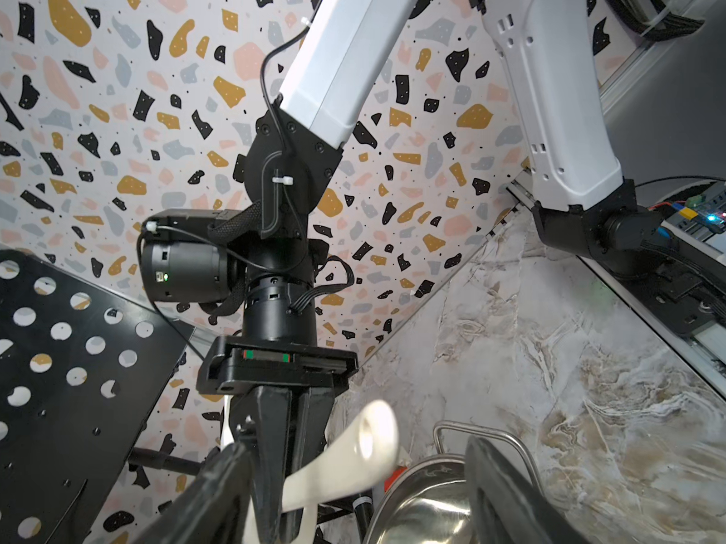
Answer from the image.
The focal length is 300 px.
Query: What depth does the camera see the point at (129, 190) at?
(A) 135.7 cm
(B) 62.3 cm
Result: B
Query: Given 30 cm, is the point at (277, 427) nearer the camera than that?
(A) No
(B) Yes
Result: B
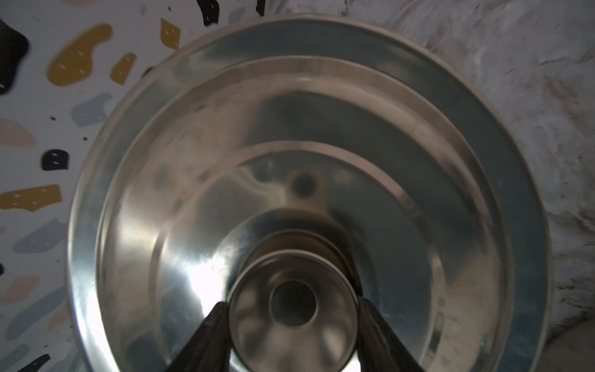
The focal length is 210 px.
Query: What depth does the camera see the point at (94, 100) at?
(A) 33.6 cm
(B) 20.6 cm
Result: B
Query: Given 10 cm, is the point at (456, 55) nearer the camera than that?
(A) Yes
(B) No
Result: B
